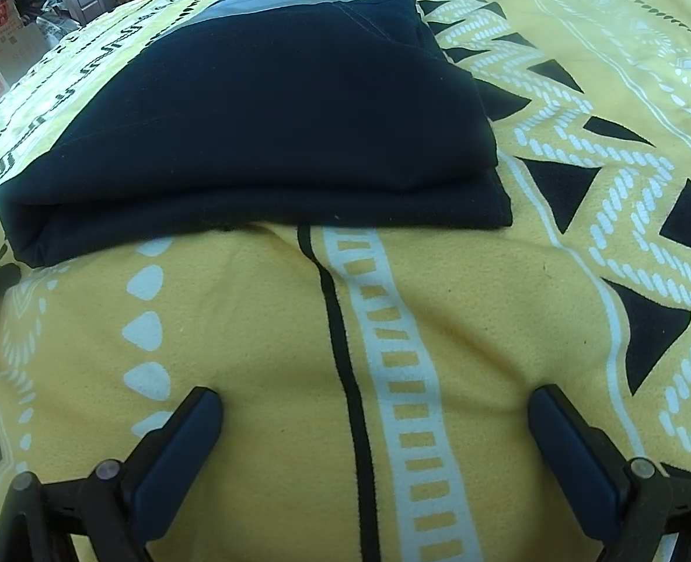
At what distance from the camera does the blanket located at (494, 302) appear? It may not be in the frame, in which case answer "null".
10.1 cm

At which pixel can you see a folded garment, and how far away, in cm? It may not be in the frame, in which case answer "null".
(272, 115), 13.7 cm

What distance is the spot at (244, 123) from the camera at?
13.6 cm

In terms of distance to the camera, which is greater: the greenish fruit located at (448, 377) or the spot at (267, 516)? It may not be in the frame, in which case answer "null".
null

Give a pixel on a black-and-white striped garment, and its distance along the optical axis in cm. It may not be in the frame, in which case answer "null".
null

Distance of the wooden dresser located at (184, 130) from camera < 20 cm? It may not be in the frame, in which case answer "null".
null

